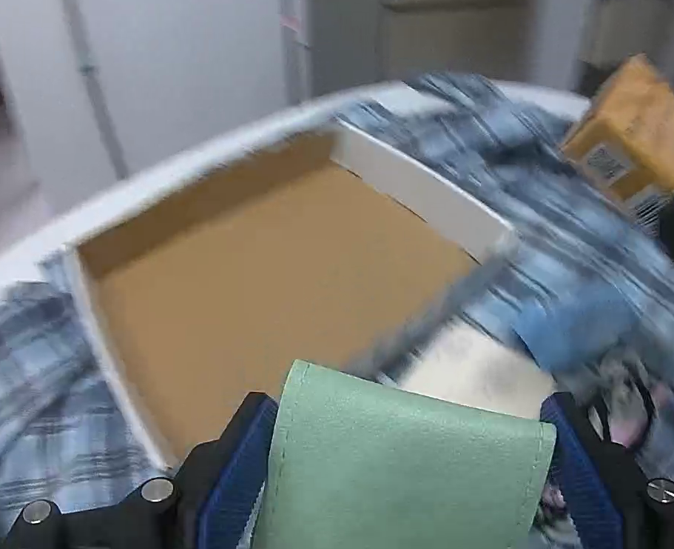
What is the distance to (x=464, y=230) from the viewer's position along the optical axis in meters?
0.305

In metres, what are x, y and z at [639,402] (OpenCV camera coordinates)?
(0.167, 0.073, 0.207)

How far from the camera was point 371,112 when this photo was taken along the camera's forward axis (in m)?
0.474

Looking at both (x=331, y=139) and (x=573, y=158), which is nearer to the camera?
(x=573, y=158)

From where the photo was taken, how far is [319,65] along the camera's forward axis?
53.62 inches

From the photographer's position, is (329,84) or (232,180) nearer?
(232,180)

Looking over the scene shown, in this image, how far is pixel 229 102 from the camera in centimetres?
137.4

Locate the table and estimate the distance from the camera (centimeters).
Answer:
(172, 172), 41.8 centimeters

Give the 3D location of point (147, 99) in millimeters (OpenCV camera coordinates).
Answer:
(-584, -514, 1213)

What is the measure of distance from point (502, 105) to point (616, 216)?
0.151m

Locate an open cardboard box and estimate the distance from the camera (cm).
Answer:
(261, 268), 30.7 cm

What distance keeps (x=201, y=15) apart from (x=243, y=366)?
49.15 inches

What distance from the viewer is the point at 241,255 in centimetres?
31.6

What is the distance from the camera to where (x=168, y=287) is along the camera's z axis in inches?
11.71

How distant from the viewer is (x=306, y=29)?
1332mm

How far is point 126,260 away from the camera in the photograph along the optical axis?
30.9 cm

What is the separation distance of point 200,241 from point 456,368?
20.4 cm

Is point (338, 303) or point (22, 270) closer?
point (338, 303)

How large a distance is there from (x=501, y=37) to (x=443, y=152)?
3.357ft
